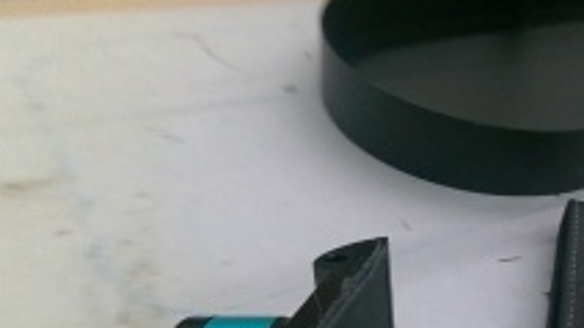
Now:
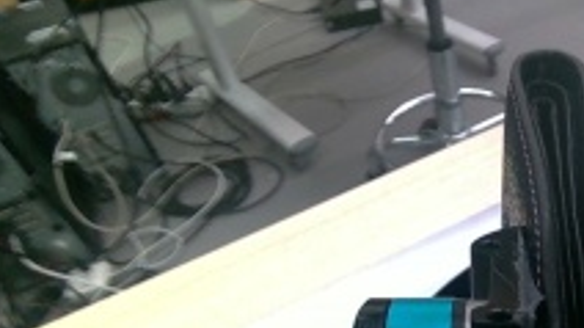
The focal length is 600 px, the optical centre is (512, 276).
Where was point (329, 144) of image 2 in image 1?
hidden
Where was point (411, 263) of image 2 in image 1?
hidden
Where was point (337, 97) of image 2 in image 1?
hidden
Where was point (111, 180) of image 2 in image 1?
out of view
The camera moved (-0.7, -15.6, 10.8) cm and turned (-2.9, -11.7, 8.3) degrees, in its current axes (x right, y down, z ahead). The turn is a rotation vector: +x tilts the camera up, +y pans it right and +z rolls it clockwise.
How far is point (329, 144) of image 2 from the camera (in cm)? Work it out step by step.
Match in image 1: hidden, so can't triangulate
Depth by eye ≈ 140.9 cm
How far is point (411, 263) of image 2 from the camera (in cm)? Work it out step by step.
Match in image 1: hidden, so can't triangulate
Depth by eye ≈ 23.5 cm
